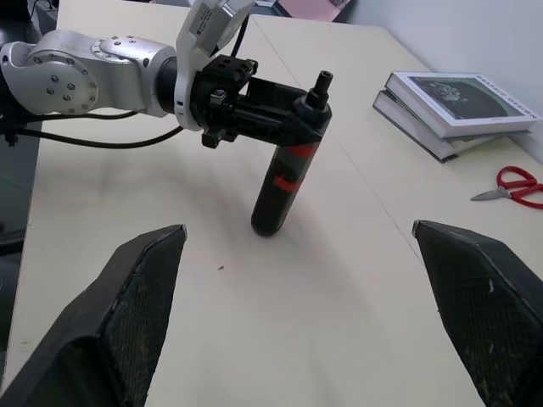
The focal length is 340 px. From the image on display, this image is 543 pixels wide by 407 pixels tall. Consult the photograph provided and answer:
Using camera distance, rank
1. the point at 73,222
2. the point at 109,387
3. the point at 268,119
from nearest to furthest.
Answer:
the point at 109,387
the point at 268,119
the point at 73,222

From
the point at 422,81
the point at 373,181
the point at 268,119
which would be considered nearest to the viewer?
the point at 268,119

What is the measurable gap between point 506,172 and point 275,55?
0.46 meters

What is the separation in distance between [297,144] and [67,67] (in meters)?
0.19

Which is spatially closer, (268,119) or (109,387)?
(109,387)

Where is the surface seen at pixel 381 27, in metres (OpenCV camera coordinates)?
(0.304, -0.473, 0.884)

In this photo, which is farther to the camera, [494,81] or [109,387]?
[494,81]

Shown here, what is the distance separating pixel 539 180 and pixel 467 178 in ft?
0.49

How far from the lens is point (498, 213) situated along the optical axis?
0.46 m

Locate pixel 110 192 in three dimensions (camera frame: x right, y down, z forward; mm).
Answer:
(-159, -11, 336)

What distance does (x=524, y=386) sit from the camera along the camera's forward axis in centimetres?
6.3

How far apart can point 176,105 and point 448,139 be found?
1.375 ft

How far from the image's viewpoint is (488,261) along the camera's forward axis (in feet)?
0.23

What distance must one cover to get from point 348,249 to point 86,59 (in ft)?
0.97

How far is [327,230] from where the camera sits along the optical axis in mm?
367

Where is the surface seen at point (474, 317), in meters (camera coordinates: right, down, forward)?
(0.046, 0.025, 0.073)

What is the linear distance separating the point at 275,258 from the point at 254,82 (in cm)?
16.3

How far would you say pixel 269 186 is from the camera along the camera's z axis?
29.4 cm

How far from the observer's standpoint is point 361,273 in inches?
13.35

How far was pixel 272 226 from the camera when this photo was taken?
32.6cm

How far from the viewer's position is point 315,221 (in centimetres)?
37.2

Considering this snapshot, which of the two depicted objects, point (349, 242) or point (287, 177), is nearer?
point (287, 177)

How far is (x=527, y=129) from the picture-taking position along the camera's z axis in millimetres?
576
